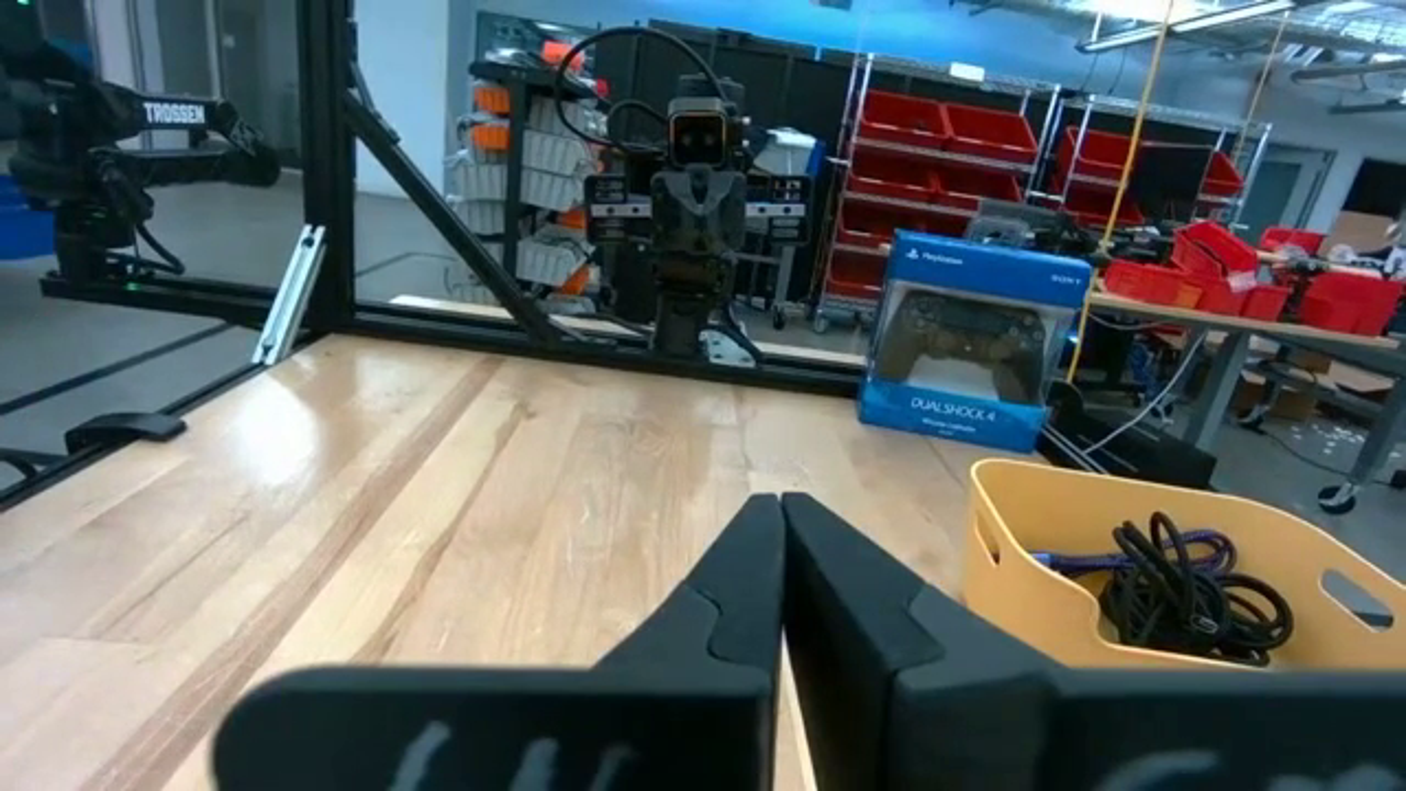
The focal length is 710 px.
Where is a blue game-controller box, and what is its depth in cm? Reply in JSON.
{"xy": [983, 299], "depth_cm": 64.7}
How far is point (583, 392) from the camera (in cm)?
67.4
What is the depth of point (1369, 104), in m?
4.223
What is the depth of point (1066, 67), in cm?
419.9
